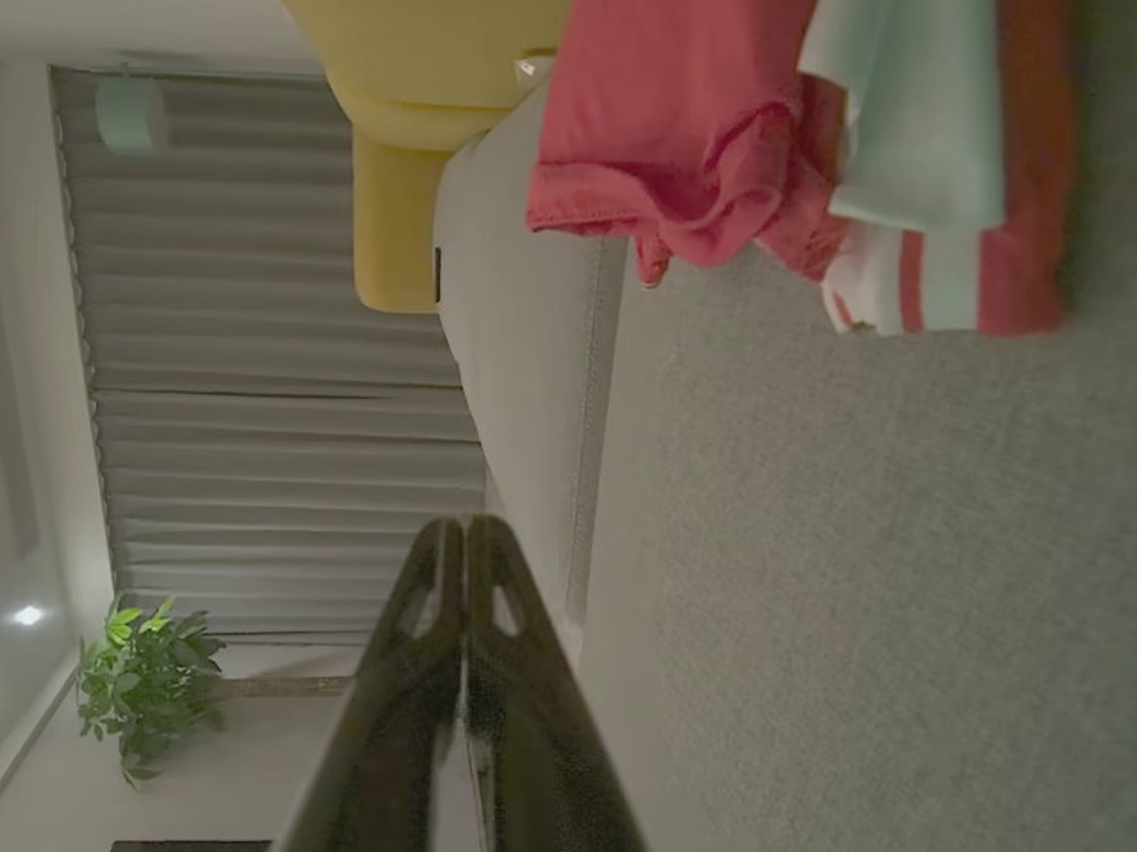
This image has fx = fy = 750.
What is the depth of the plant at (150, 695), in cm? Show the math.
True span: about 76.9 cm
Opposite edges: (147, 780), (153, 612)
Span in the image = sqrt((153 - 147)^2 + (780 - 612)^2) = 168 px
Distance = focal length * true span / span in the image = 750 * 76.9 / 168 = 343.3 cm
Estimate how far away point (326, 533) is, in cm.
424.5
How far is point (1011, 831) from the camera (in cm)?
14.2
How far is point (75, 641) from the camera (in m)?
4.33
